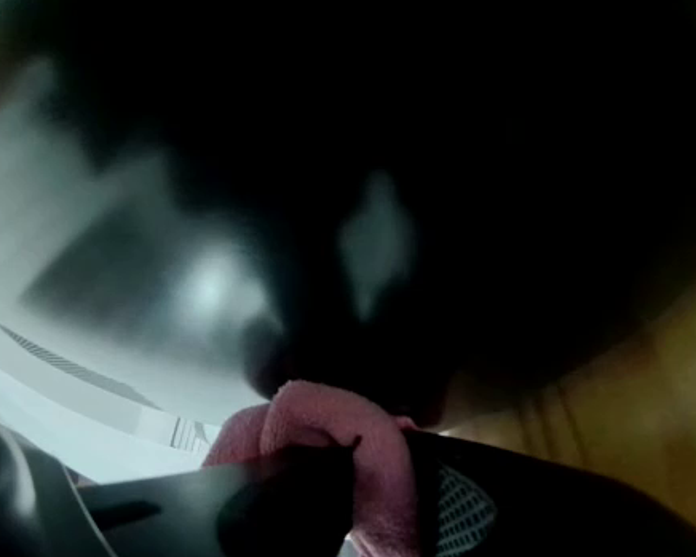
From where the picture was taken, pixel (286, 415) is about 89 mm away.
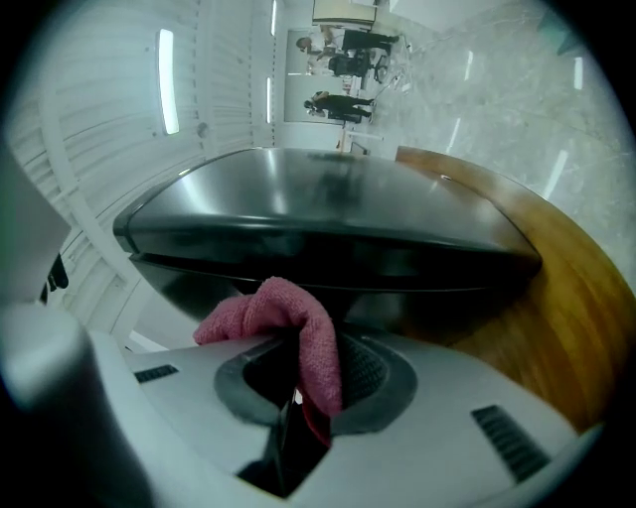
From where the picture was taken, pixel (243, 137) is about 2820 mm away.
